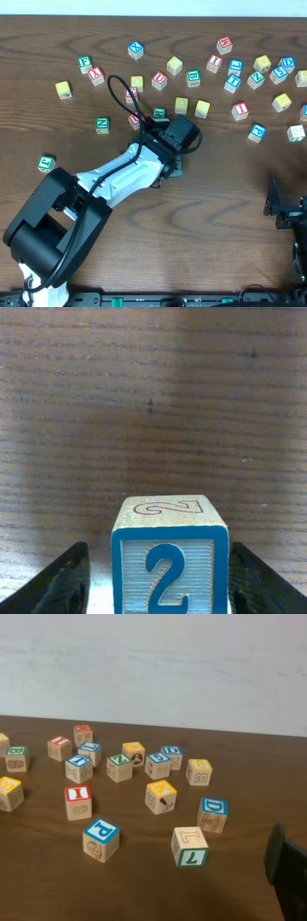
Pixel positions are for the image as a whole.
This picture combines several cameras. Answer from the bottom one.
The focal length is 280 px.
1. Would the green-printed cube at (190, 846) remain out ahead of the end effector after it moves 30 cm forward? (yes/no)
no
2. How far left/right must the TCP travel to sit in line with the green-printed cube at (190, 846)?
Should be 6.6 cm to the right.
